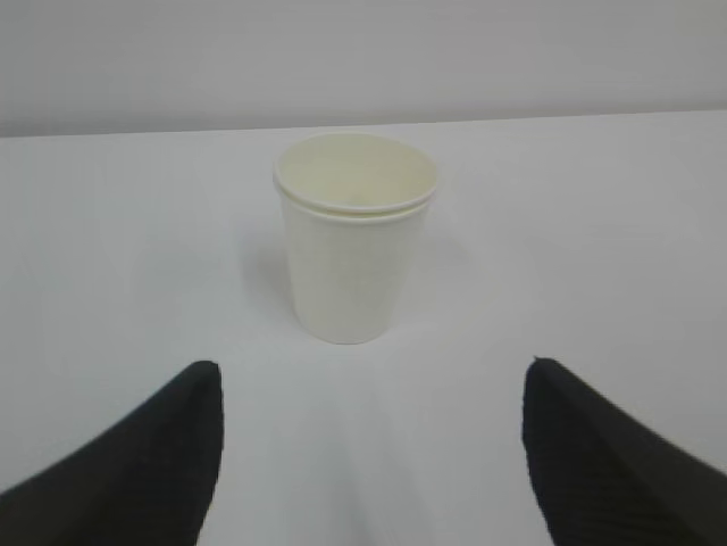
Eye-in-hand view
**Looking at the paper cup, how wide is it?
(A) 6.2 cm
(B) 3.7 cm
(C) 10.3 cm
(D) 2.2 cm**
(A) 6.2 cm

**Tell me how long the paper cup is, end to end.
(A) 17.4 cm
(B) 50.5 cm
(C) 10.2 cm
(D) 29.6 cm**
(C) 10.2 cm

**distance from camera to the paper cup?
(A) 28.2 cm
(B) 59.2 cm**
(A) 28.2 cm

